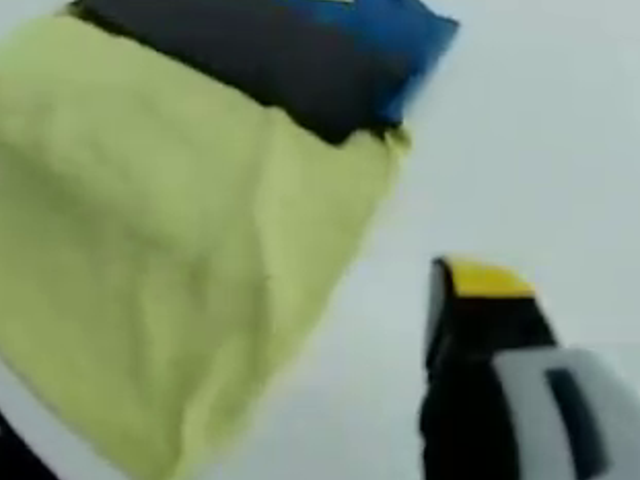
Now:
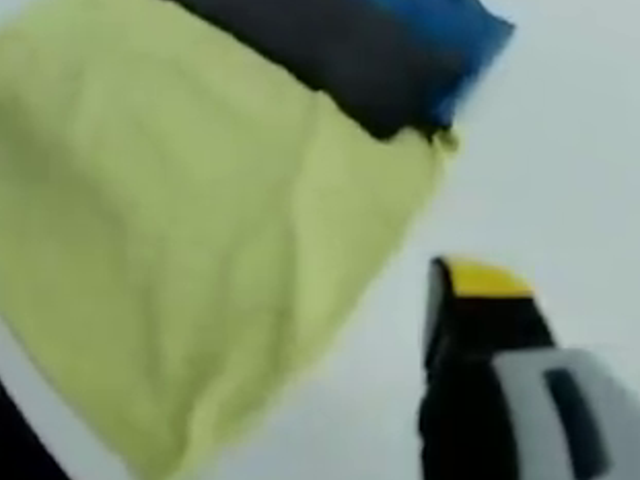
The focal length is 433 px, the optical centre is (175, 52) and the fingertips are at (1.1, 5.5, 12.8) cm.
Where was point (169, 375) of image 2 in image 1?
[156, 381]
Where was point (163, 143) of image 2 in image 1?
[129, 169]
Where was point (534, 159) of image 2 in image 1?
[488, 147]
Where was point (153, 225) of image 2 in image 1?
[128, 247]
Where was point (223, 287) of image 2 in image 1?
[198, 300]
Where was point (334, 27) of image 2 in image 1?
[281, 45]
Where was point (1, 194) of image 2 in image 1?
out of view
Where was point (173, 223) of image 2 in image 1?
[148, 243]
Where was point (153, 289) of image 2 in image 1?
[135, 304]
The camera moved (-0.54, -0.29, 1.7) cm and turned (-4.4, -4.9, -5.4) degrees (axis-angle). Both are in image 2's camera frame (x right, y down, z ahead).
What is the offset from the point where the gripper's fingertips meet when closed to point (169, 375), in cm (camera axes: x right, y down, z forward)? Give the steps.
Same point in image 1: (156, 381)
Lens distortion: too large to triangulate
Depth ≈ 15.5 cm
Right of the camera ≈ -0.3 cm
Down from the camera ≈ 14.5 cm
Offset = (right, down, depth) − fingertips = (-0.3, 14.5, 15.5) − (1.1, 5.5, 12.8) = (-1.4, 9.0, 2.7) cm
Between the fingers? no
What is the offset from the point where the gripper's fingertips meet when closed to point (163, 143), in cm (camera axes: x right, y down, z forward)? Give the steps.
Same point in image 1: (129, 169)
Lens distortion: too large to triangulate
Depth ≈ 26.2 cm
Right of the camera = (x − centre x) × depth / focal length = (163 − 175) × 26.2 / 433 = -0.7 cm
Down from the camera = (y − centre y) × depth / focal length = (143 − 52) × 26.2 / 433 = 5.5 cm
Offset = (right, down, depth) − fingertips = (-0.7, 5.5, 26.2) − (1.1, 5.5, 12.8) = (-1.8, 0.0, 13.4) cm
Between the fingers? no
